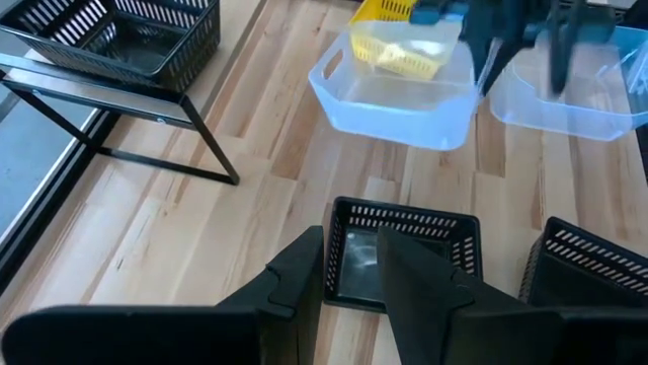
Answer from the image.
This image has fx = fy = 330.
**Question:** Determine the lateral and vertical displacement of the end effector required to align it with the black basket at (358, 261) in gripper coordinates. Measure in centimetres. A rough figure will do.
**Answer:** right: 3; down: 16

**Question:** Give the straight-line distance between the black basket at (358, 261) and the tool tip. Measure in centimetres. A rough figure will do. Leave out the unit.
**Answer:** 28

